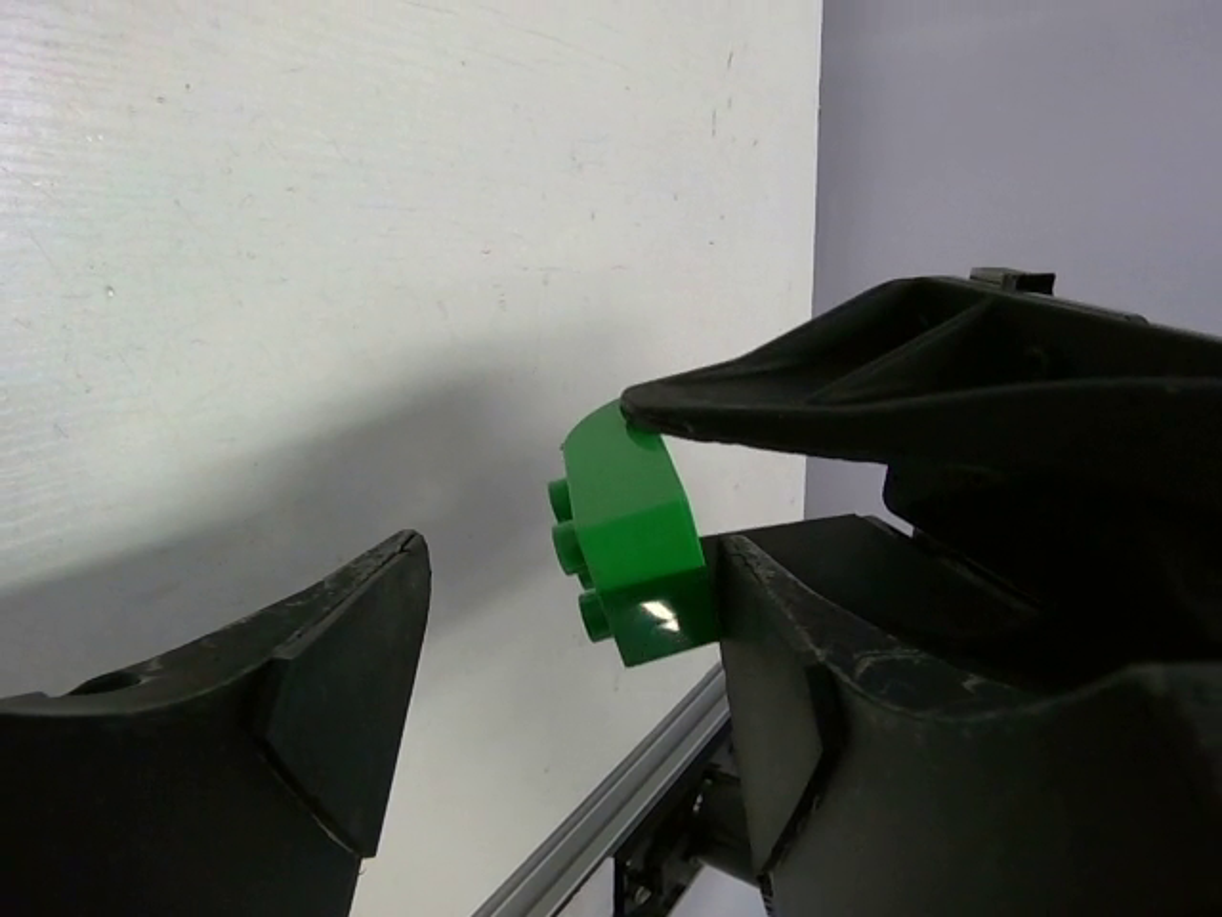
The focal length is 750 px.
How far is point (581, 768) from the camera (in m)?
0.415
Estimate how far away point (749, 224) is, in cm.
50.1
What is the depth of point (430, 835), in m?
0.318
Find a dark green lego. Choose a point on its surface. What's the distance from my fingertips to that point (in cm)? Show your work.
Where the fingertips would meet: pixel (569, 550), depth ≈ 14.9 cm
Dark green lego: pixel (625, 535), depth ≈ 12.2 cm
Forward = object depth - fingertip depth = 12.2 - 14.9 = -2.7 cm
Right of the fingertips ≈ 1.0 cm
Down from the fingertips ≈ -0.5 cm
Total distance = √(forward² + right² + down²) = √((-2.7)² + 1.0² + (-0.5)²) = 2.9 cm
